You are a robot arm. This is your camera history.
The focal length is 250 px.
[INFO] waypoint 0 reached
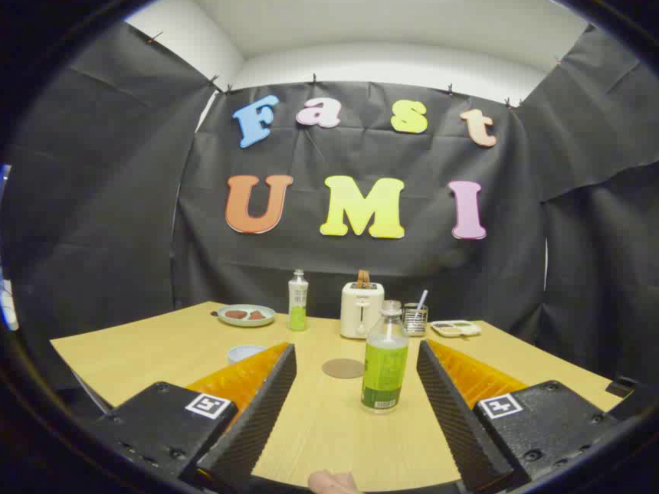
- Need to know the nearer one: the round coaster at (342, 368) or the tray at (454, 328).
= round coaster
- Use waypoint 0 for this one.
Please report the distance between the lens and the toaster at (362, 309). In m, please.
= 0.680
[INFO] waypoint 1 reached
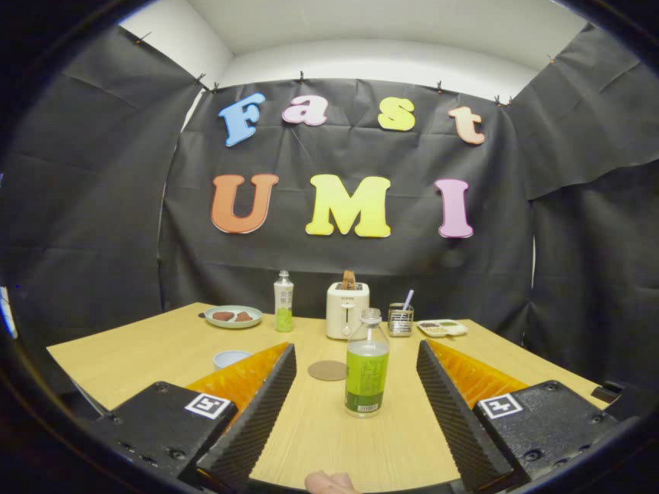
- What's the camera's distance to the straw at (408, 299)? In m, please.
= 0.774
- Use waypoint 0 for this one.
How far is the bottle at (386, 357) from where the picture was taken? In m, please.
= 0.288
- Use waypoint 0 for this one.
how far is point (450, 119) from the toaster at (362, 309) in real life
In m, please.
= 1.155
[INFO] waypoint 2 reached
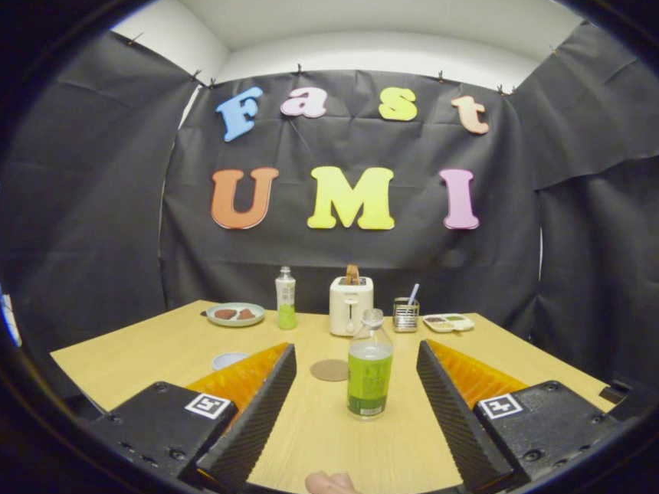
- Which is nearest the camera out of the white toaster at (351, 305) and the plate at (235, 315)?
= white toaster
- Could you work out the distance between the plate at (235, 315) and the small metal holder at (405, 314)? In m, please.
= 0.557
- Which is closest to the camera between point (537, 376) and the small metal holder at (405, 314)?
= point (537, 376)
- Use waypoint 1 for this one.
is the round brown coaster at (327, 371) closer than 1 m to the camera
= yes
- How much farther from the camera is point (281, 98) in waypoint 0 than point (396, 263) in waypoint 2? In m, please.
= 0.197
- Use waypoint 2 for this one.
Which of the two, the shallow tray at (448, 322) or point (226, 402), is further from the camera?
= shallow tray at (448, 322)
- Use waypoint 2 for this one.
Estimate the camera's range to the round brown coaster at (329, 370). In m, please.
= 0.463
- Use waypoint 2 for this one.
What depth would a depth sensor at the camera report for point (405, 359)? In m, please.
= 0.501
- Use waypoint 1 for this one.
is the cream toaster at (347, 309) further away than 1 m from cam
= no
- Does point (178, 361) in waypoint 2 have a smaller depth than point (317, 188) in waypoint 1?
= yes
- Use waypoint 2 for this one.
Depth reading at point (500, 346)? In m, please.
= 0.481
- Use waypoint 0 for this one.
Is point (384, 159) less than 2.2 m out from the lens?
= yes
